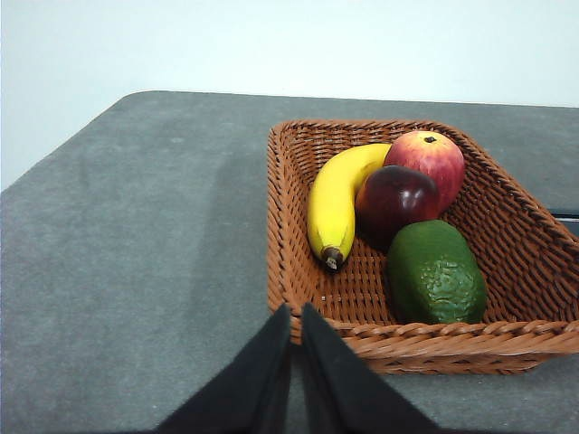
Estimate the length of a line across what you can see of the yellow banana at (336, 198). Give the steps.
True size ≈ 4.0 cm
Edge pixels: (310, 188), (355, 205)
Apparent size = √((355 − 310)² + (205 − 188)²) = 48 px
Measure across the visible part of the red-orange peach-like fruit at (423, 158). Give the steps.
True size ≈ 6.7 cm
Edge pixels: (402, 136), (457, 192)
Apparent size = √((457 − 402)² + (192 − 136)²) = 78 px
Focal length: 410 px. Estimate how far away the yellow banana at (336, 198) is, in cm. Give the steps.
Depth = focal length × true size ÷ apparent size = 410 × 4.0 ÷ 48 = 34.2 cm
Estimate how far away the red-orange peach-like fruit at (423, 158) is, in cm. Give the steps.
Depth = focal length × true size ÷ apparent size = 410 × 6.7 ÷ 78 = 35.2 cm
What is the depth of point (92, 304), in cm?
28.2
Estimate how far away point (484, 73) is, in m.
0.69
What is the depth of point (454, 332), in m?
0.19
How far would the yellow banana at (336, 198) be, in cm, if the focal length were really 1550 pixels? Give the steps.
Depth = focal length × true size ÷ apparent size = 1550 × 4.0 ÷ 48 = 129.2 cm
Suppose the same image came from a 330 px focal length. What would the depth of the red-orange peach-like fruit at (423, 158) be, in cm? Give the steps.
Depth = focal length × true size ÷ apparent size = 330 × 6.7 ÷ 78 = 28.3 cm
